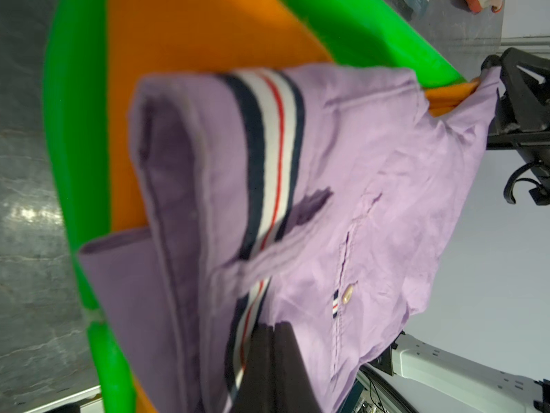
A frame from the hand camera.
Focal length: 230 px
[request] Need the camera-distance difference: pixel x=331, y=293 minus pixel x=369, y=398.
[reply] -0.746 m
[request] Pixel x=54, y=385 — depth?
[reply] 0.172 m
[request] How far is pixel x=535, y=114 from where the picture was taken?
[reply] 0.202 m
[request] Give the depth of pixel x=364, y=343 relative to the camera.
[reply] 0.222 m
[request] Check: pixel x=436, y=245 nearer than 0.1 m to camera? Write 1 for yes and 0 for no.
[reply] 0
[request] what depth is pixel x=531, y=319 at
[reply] 0.572 m
